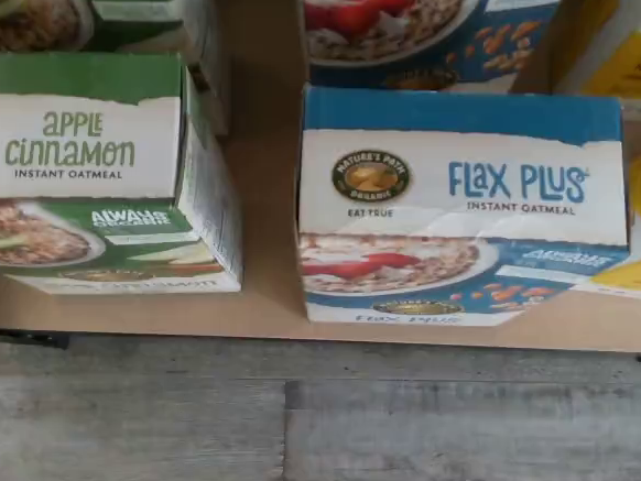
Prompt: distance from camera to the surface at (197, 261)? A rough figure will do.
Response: 34 centimeters

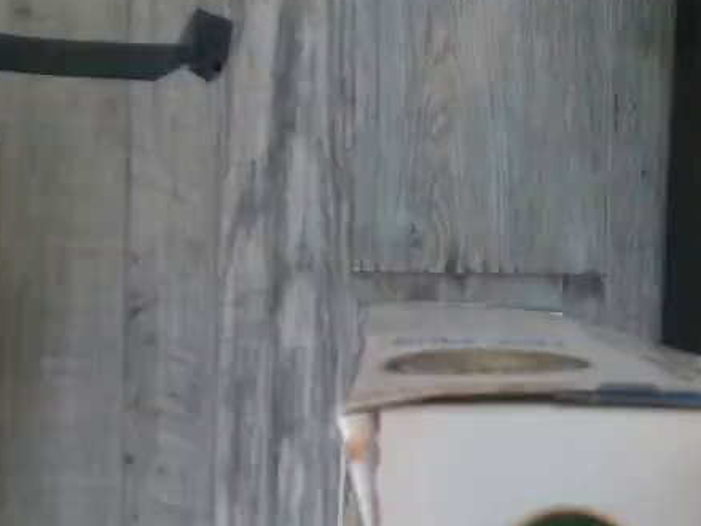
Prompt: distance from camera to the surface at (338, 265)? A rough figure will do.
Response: 50 centimeters

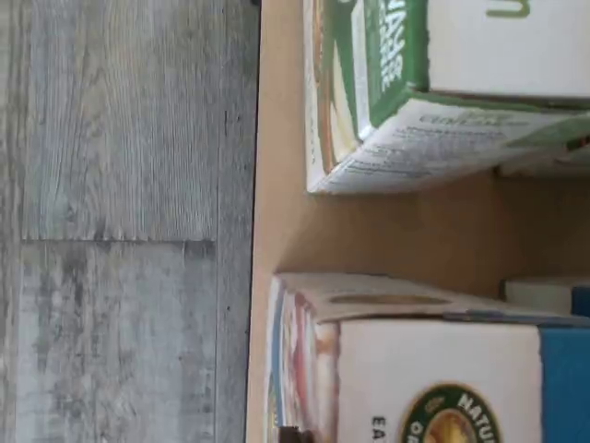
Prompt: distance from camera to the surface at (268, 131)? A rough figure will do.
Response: 32 centimeters

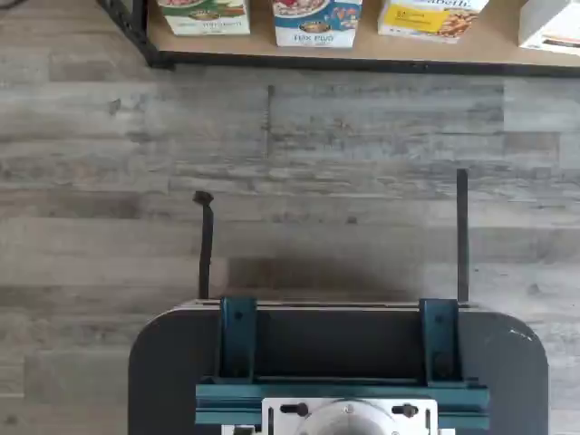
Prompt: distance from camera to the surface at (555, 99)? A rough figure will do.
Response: 98 centimeters

